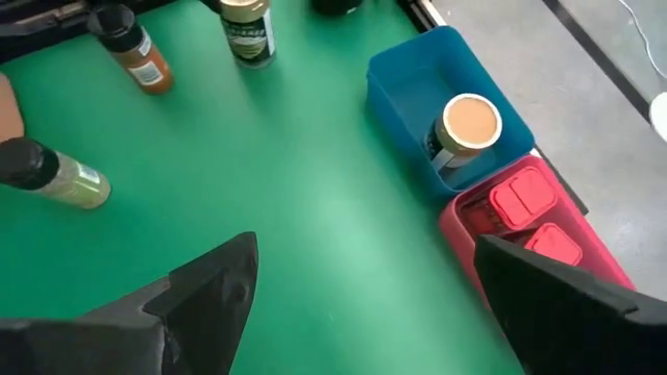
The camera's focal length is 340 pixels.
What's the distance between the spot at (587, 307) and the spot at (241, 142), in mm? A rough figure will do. 409
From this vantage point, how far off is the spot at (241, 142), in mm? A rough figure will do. 428
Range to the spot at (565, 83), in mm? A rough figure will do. 1549
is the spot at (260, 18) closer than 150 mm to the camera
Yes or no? no
